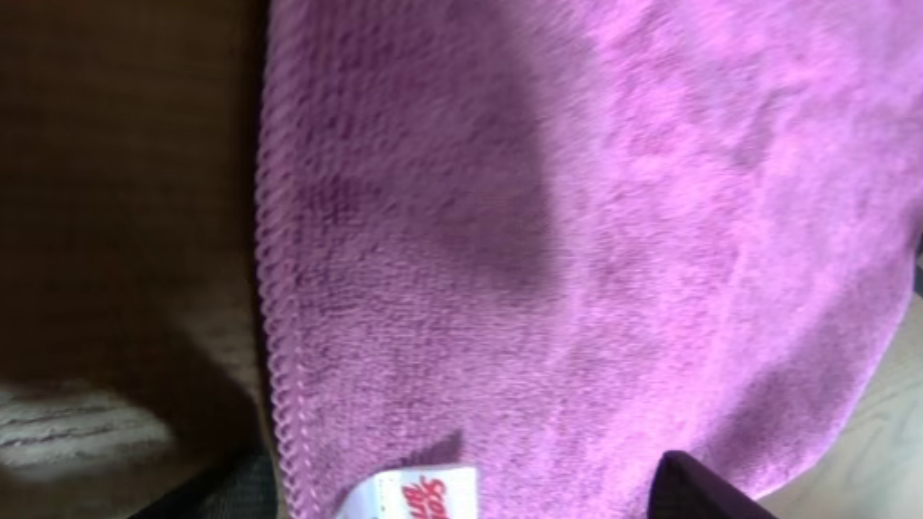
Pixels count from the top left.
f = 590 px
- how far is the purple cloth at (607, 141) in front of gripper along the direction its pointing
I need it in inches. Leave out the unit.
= 2.0
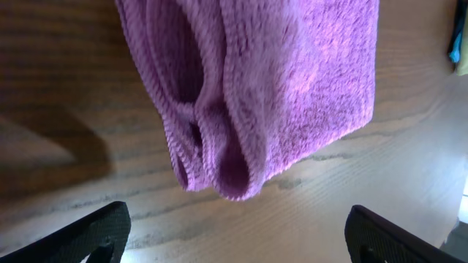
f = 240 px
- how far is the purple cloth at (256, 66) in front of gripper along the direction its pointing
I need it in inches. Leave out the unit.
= 0.8
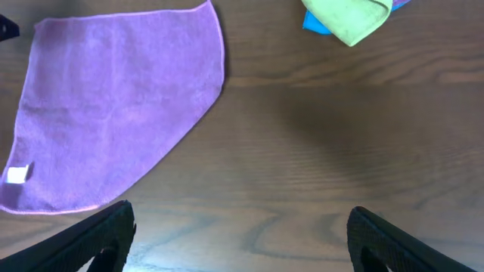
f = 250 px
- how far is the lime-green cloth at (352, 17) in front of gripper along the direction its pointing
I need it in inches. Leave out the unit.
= 12.7
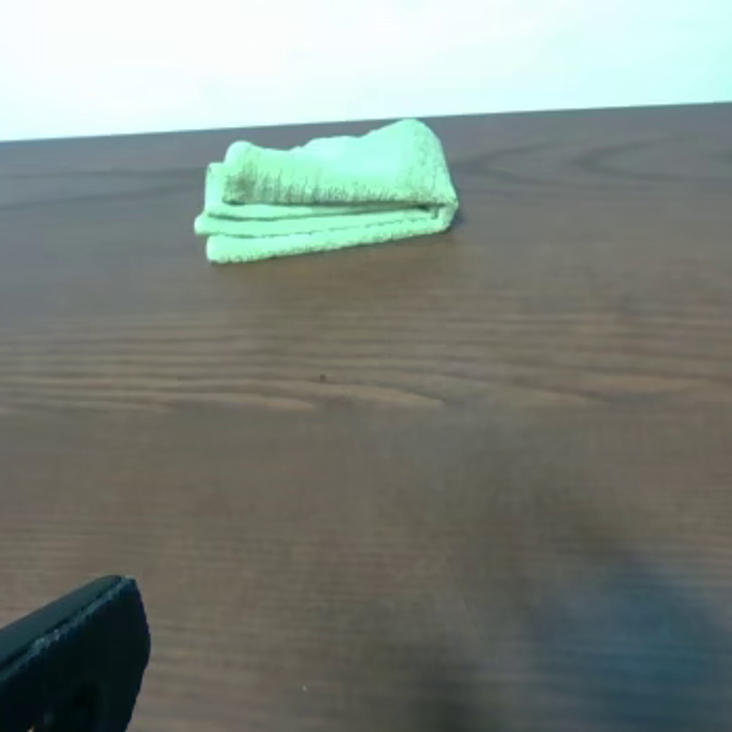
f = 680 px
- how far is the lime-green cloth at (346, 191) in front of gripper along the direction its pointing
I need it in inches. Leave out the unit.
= 14.0
